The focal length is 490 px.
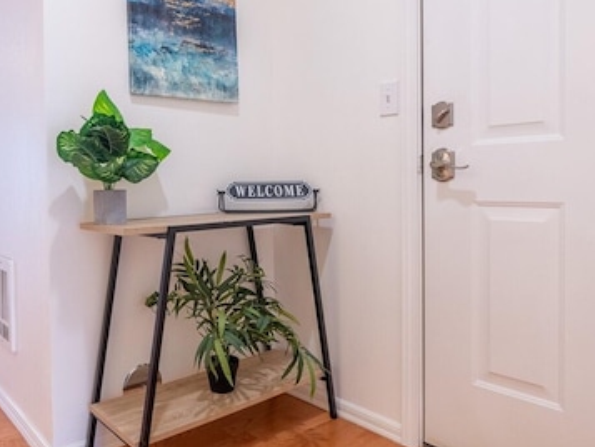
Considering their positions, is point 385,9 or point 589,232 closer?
point 589,232

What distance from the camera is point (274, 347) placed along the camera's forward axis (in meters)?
2.04

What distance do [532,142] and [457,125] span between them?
22cm

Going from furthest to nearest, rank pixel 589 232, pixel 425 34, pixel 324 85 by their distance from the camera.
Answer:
pixel 324 85 > pixel 425 34 > pixel 589 232

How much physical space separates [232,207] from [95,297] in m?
0.52

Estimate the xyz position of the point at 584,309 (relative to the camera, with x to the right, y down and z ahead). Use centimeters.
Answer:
(71, 21, 127)

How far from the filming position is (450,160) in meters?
1.47

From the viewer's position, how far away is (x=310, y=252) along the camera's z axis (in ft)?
5.62

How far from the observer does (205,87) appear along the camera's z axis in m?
1.73

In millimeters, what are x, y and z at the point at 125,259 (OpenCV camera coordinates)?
(-567, 114, 1610)

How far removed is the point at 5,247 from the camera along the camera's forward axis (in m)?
1.78

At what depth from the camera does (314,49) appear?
1.82 m

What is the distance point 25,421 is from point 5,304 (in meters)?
0.43

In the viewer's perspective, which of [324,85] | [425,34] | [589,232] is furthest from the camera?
[324,85]

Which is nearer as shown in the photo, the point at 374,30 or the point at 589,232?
the point at 589,232

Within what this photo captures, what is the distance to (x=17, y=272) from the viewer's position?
170 cm

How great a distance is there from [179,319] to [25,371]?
0.53 meters

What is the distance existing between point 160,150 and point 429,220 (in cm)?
84

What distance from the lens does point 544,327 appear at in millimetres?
1342

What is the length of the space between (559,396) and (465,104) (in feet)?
2.69

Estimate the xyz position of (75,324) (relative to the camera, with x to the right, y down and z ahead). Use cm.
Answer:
(-68, 31, 151)

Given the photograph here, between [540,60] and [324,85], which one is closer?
[540,60]

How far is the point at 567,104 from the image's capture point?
4.11 feet
